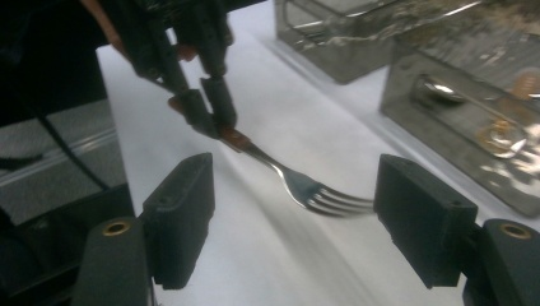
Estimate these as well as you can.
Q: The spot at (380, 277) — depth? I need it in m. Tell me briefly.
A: The depth of the spot at (380, 277) is 0.177 m.
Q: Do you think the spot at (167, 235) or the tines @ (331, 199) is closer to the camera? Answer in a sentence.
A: From the camera's viewpoint, the closer of the spot at (167, 235) and the tines @ (331, 199) is the spot at (167, 235).
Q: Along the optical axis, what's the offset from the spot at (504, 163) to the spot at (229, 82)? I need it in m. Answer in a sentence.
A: The difference in camera distance, the spot at (229, 82) minus the spot at (504, 163), is 0.148 m.
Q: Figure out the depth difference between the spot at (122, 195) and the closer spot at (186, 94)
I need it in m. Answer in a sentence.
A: Along the viewing axis, the spot at (122, 195) lies beyond the spot at (186, 94) by 0.161 m.
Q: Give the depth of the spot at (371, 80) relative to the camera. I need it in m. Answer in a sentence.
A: Seen from the camera, the spot at (371, 80) lies at a depth of 0.314 m.
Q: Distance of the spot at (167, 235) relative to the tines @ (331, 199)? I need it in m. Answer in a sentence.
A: Measured in 3D, the distance from the tines @ (331, 199) to the spot at (167, 235) is 0.168 m.
